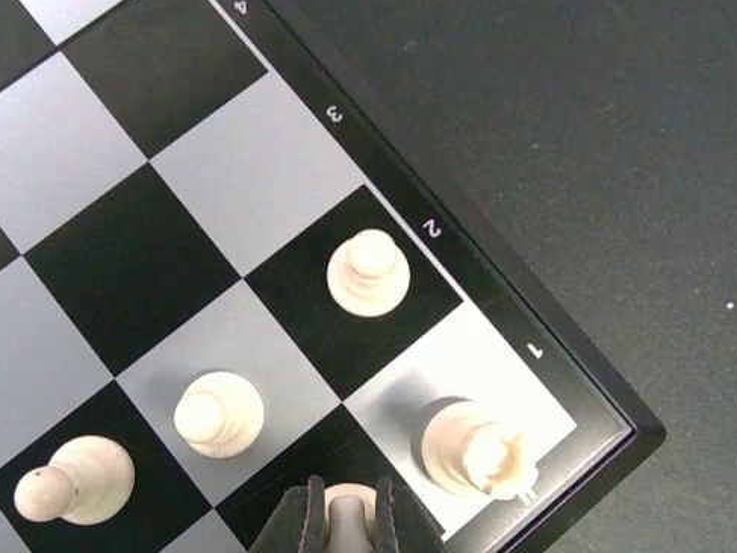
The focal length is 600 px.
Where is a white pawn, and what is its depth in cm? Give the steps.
Position in the image: (85, 484)
Endpoints: (74, 440), (74, 523)
Size in the image = 523 - 440 = 83 px
Actual size ~ 1.5 cm
Distance from the camera = focal length * actual size / size in the image = 600 * 1.5 / 83 = 10.8 cm
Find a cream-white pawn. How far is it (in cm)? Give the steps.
Position in the image: (220, 412)
Endpoints: (190, 445), (251, 383)
Size in the image = sqrt((251 - 190)**2 + (445 - 383)**2) = 87 px
Actual size ~ 1.6 cm
Distance from the camera = focal length * actual size / size in the image = 600 * 1.6 / 87 = 11.0 cm
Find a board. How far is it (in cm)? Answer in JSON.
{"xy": [123, 162], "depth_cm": 12.1}
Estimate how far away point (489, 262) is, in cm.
12.0
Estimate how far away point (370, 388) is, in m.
0.116
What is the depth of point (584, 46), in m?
0.143
